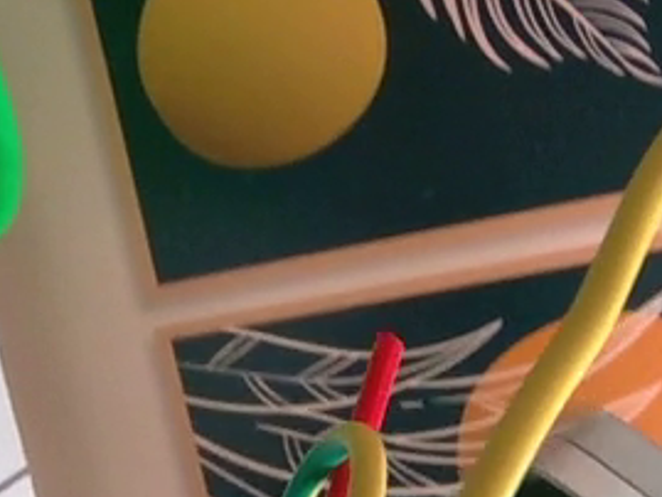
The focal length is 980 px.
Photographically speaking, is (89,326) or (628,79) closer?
(628,79)

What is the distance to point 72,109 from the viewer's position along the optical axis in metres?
0.731

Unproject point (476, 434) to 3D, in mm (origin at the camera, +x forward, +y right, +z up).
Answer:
(701, 105, -135)

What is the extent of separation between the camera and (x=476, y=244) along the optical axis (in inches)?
27.04

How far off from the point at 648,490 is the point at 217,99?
0.608 meters

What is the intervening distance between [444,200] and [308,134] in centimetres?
10.7

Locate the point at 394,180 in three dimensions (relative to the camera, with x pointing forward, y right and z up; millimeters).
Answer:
(693, 44, 46)

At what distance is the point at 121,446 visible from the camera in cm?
75.1

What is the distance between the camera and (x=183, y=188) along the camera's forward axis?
72.4 cm

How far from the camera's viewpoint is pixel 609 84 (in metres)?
0.657

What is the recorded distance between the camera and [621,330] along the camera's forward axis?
67.2 centimetres

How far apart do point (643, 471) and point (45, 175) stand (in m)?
0.662

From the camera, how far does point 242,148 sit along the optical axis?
0.713 meters

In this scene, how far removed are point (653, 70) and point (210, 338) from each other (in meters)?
0.360

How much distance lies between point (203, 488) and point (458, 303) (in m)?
0.246

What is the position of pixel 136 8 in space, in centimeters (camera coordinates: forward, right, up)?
(71.6, -14.1, 17.2)

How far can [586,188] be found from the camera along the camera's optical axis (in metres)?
0.667

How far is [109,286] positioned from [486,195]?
29.0 centimetres

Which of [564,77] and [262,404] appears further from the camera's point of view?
[262,404]

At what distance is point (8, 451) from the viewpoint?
2.240 feet

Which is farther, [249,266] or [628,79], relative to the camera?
[249,266]
